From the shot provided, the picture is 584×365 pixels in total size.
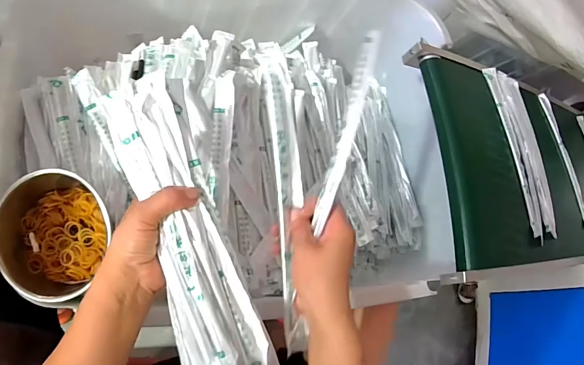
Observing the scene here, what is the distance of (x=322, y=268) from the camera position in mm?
335

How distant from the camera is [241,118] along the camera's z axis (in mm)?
526

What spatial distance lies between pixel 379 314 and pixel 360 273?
21.5 cm

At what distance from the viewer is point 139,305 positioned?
0.308m

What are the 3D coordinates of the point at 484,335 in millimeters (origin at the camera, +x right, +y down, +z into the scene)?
(522, 368, 907)

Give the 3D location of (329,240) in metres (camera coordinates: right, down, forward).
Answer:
(0.033, 0.050, 0.348)

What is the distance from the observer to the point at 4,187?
35.3cm

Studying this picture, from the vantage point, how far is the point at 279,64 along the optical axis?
38.8cm

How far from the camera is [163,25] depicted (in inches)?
26.40

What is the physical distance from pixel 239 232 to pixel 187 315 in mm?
182

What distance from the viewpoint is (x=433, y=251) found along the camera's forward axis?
705 mm

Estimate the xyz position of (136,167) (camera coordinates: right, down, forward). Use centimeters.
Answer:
(-13.0, -1.3, 32.2)

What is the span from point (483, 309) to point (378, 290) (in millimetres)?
638

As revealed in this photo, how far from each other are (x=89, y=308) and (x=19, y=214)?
0.568ft

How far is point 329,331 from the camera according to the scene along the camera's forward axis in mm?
322

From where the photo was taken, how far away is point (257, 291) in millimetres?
491
